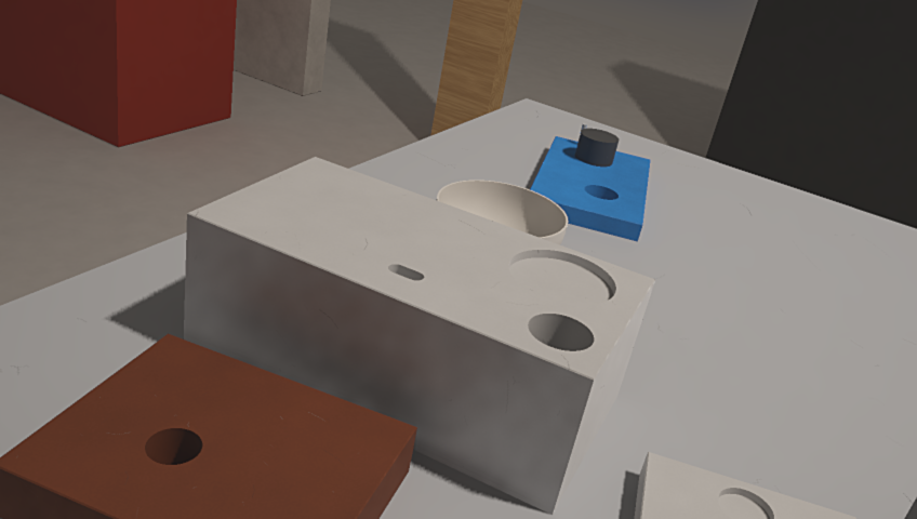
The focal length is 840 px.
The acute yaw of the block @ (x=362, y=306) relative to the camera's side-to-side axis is 26 degrees.
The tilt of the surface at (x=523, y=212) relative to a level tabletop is 74 degrees.
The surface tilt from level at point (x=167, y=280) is 0 degrees.
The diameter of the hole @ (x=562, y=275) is 5.0 cm.
